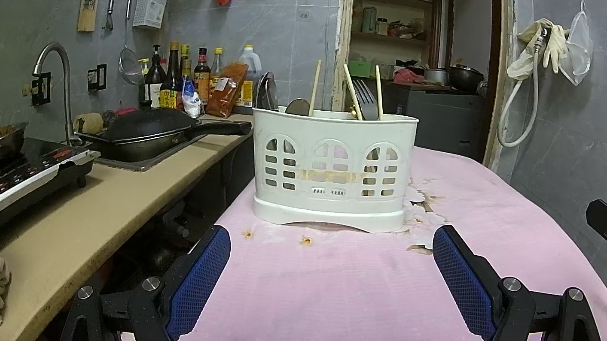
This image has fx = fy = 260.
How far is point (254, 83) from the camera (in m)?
0.859
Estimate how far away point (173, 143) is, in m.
0.523
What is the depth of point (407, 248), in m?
0.256
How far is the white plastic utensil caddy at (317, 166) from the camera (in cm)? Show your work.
True size ≈ 17.6 cm
Edge pixels: (254, 161), (409, 174)
Apparent size = sqrt((409 - 254)^2 + (174 - 161)^2) = 156 px
Distance = focal length * true size / apparent size = 260 * 17.6 / 156 = 29.3 cm
